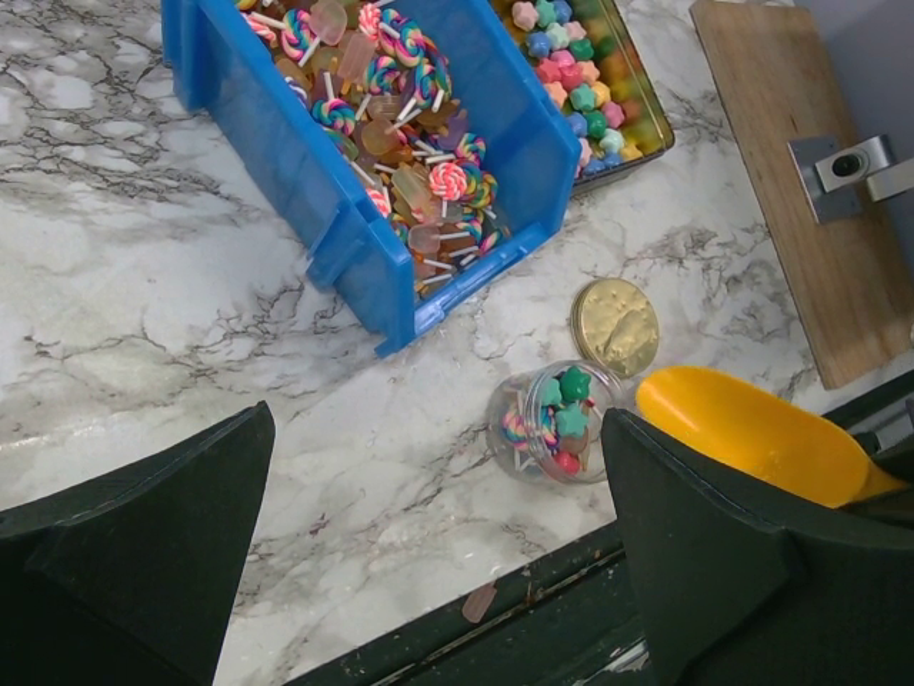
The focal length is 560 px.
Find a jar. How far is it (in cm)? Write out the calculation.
Location: (529, 446)
Edges: (559, 362), (559, 482)
Span in the image = 482 − 362 = 120 px
Physical span ≈ 7.8 cm
Distance from the camera = focal length × physical span / span in the image = 560 × 7.8 / 120 = 36.4 cm
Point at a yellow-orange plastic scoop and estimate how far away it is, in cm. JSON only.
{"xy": [716, 413], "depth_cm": 32.7}
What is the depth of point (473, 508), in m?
0.383
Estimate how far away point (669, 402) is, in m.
0.331
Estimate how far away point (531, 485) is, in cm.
40.7
